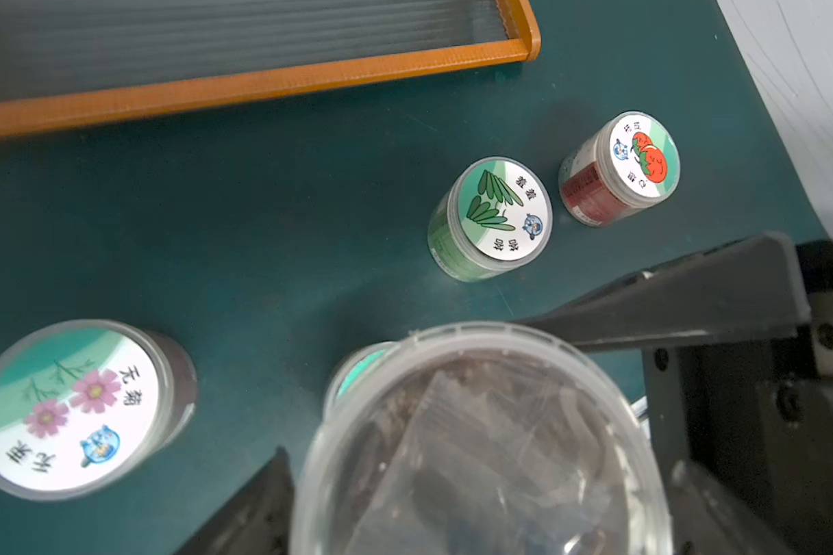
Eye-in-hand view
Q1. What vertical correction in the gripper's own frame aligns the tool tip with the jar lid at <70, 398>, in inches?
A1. It's 3.7 in down in the gripper's frame.

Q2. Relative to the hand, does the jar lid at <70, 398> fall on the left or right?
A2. My answer: left.

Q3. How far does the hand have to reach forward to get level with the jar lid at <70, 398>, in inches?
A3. About 4.5 in along the axis.

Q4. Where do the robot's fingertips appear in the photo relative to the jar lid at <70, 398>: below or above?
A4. The robot's fingertips appear below the jar lid at <70, 398> in the photo.

